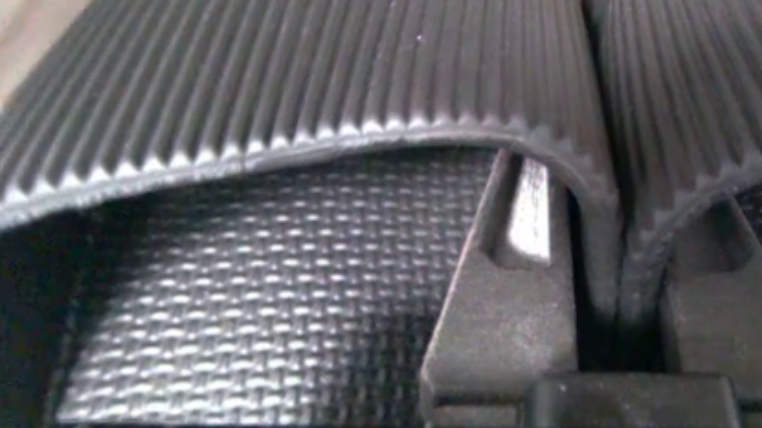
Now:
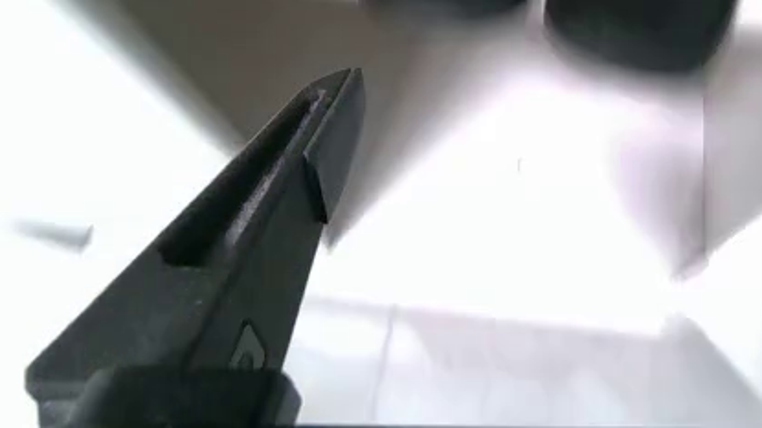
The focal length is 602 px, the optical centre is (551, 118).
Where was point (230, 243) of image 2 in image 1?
on the gripper
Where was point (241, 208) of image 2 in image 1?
on the gripper
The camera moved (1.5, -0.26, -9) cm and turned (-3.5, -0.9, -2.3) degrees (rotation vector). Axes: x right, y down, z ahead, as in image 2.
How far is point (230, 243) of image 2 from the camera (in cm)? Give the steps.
Match in image 1: it moves with the camera, so can't triangulate
Depth ≈ 7.9 cm
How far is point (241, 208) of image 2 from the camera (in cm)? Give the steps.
Match in image 1: it moves with the camera, so can't triangulate
Depth ≈ 8.6 cm
